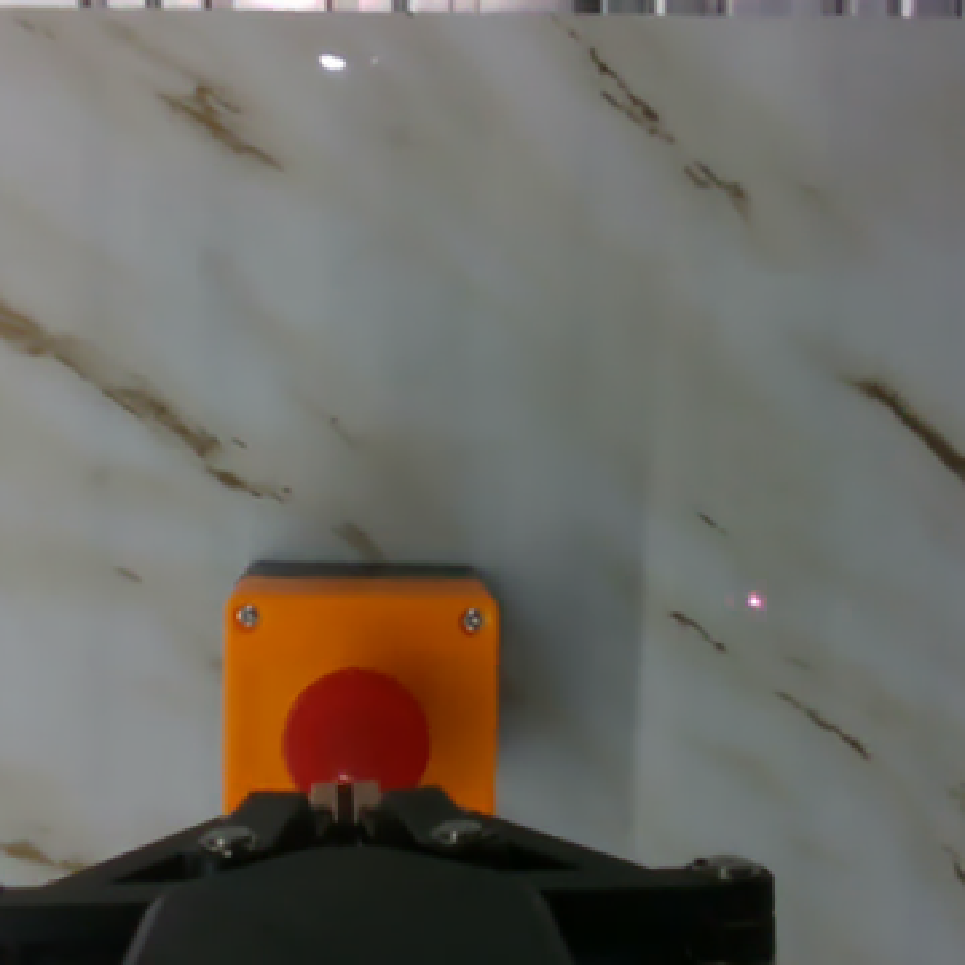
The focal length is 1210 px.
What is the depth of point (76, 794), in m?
0.400
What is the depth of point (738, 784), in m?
0.400
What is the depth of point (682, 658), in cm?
39.6
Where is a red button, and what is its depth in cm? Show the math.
Position in the image: (355, 738)
Edges: (288, 729), (427, 729)
Apparent size = 427 − 288 = 139 px
Actual size ≈ 3.6 cm
Depth = focal length × actual size / apparent size = 1210 × 3.6 / 139 = 31.3 cm
